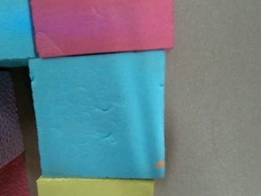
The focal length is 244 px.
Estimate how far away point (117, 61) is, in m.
0.10
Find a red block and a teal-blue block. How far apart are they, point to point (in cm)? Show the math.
Red block: at (101, 13), depth ≈ 10.0 cm
Teal-blue block: at (98, 113), depth ≈ 11.2 cm
Offset in the image plane ≈ 4.1 cm
Depth offset = 11.2 - 10.0 = 1.2 cm
Distance = √(offset in the image plane² + depth offset²) = √(4.1² + 1.2²) = 4.3 cm
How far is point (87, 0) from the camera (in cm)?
10.0
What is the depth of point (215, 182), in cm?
17.0
